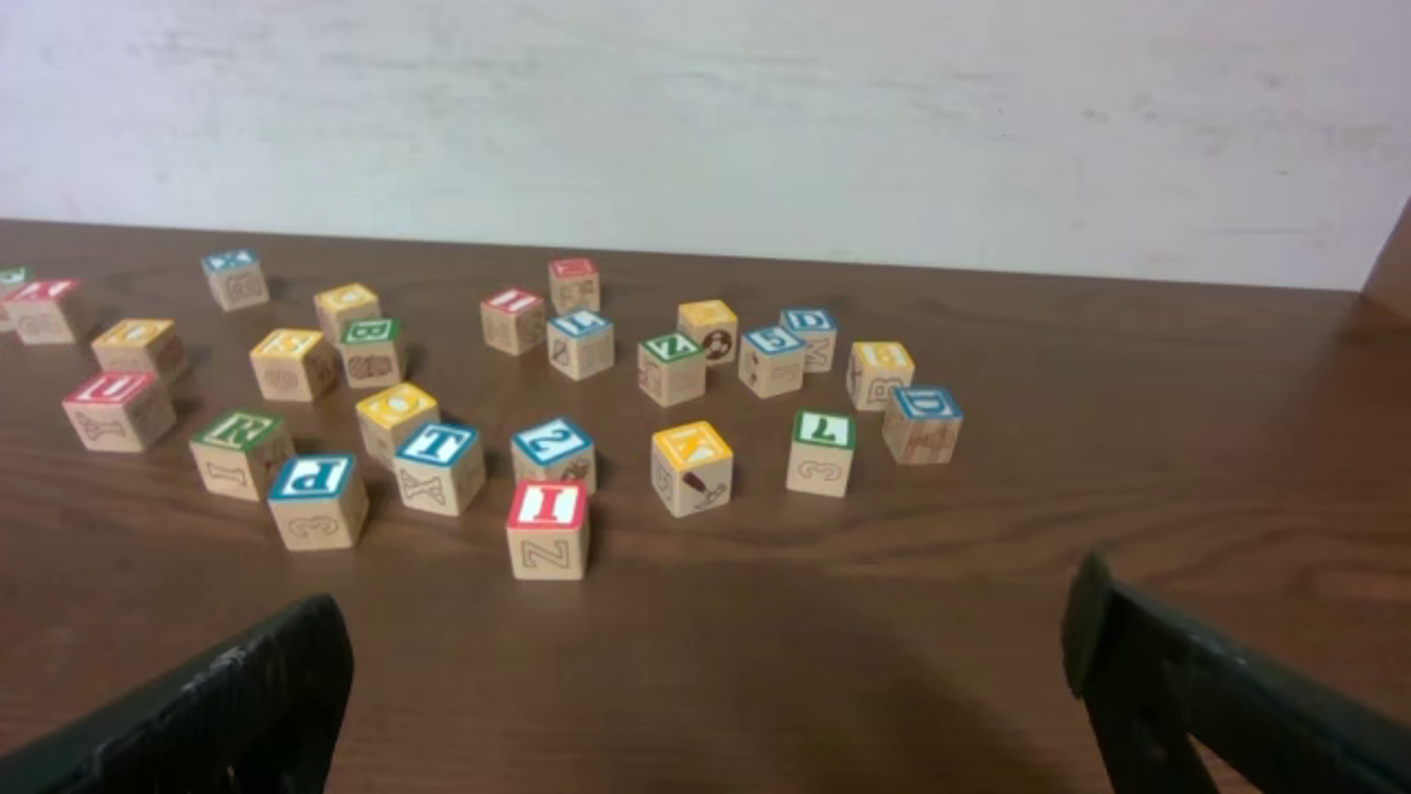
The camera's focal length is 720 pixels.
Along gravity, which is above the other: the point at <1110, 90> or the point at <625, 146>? the point at <1110, 90>
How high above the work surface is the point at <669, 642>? 0 millimeters
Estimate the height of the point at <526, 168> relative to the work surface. 65 millimeters
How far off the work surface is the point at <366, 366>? 17 millimeters
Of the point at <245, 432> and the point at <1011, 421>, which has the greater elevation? the point at <245, 432>
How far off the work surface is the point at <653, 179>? 60 millimeters
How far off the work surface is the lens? 237 millimeters
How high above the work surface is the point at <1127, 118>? 123 millimeters
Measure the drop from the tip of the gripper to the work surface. 156 millimeters
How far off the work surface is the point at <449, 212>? 26 millimeters
